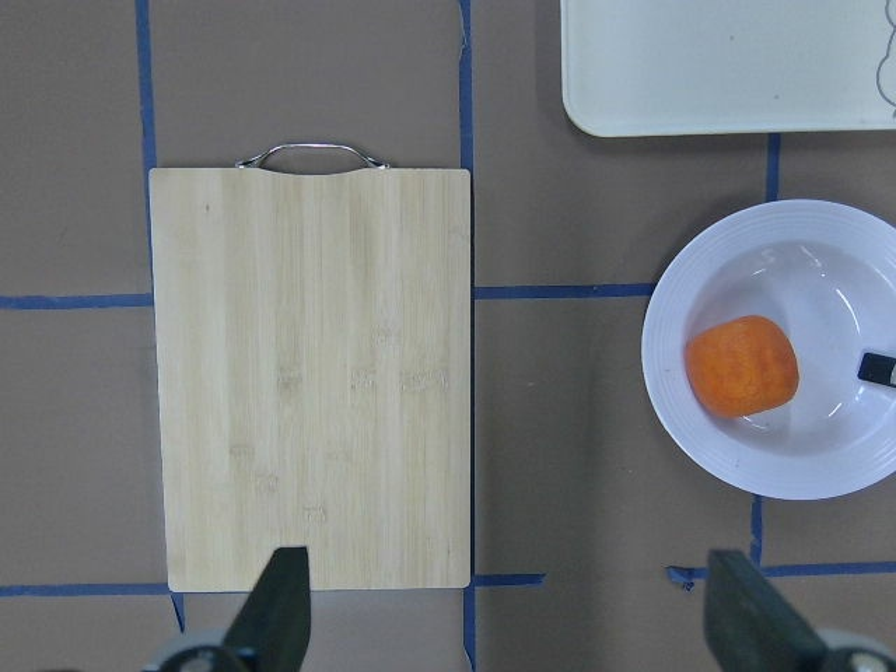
Grasp planning: width of the orange?
8.4 cm

How far away does the white round plate sit from the point where this was shot?
49.8 cm

Now find how far the white round plate at x=807, y=265 is from the orange at x=742, y=360.
8.8 cm

Estimate how far from the lens the orange is.
49.7 cm

